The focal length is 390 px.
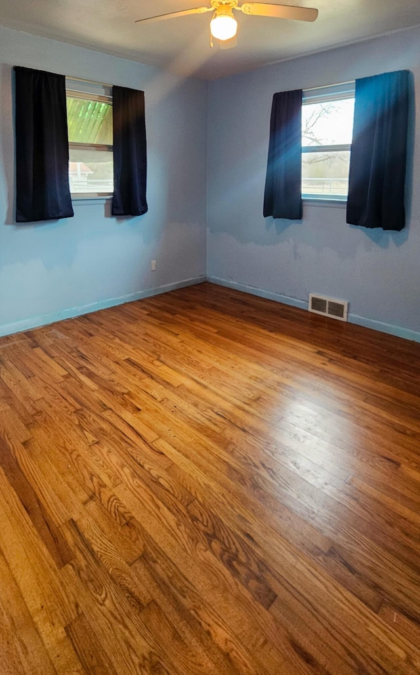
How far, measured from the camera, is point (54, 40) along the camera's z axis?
3303 millimetres

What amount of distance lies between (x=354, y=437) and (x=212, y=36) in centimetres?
245

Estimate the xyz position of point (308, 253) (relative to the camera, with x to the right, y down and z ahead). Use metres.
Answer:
(1.04, -0.89, 4.16)

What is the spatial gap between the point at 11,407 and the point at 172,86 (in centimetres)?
379

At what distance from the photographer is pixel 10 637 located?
4.12 feet

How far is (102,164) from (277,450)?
130 inches

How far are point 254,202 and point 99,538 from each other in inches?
154

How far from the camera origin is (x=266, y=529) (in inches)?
64.9

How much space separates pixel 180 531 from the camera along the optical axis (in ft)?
5.36

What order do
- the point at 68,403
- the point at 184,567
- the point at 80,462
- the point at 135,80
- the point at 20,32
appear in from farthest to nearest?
the point at 135,80
the point at 20,32
the point at 68,403
the point at 80,462
the point at 184,567

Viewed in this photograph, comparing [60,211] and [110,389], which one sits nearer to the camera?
[110,389]

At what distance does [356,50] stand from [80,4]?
2.25 meters

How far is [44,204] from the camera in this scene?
348cm

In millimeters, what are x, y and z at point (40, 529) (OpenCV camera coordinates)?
(-709, 801, 1645)

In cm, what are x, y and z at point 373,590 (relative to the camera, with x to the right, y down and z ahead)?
(58, 90, 140)

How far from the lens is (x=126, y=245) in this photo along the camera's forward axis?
14.3 ft

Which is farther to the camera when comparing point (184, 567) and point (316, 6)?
point (316, 6)

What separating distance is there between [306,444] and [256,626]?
1028 mm

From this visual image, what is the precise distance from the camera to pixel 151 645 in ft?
4.04

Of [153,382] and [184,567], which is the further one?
[153,382]

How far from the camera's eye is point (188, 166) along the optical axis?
15.7 ft

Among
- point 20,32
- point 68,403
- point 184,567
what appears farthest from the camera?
point 20,32

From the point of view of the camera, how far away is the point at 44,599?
136cm
